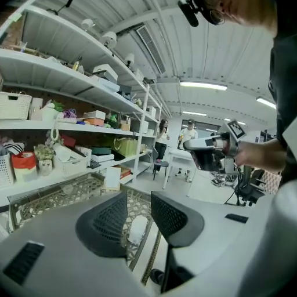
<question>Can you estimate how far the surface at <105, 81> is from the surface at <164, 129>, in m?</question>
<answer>The surface at <164, 129> and the surface at <105, 81> are 1.93m apart.</answer>
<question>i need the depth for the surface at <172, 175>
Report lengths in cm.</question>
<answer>The surface at <172, 175> sits 231cm from the camera.</answer>
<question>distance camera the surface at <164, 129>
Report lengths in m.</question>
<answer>The camera sees the surface at <164, 129> at a depth of 2.38m.</answer>
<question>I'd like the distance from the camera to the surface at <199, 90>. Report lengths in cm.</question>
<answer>The surface at <199, 90> lies at roughly 244cm from the camera.</answer>
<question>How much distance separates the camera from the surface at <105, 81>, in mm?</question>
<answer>The estimated depth of the surface at <105, 81> from the camera is 644mm.</answer>
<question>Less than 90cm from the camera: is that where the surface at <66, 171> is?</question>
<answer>yes</answer>
